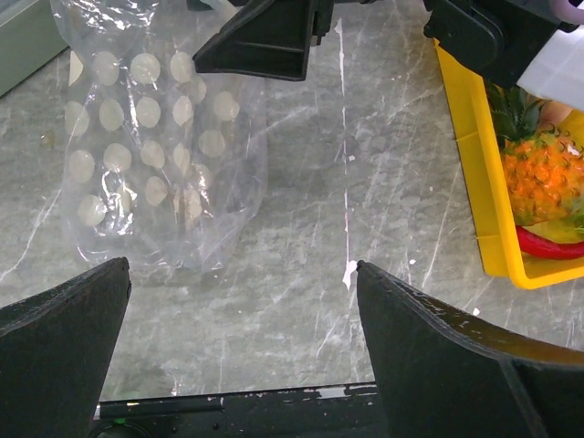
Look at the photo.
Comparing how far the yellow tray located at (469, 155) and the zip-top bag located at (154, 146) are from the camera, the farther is the yellow tray.
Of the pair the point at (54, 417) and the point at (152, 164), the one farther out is the point at (152, 164).
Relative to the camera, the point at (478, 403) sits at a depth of 2.8 inches.
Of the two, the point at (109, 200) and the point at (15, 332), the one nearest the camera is the point at (15, 332).
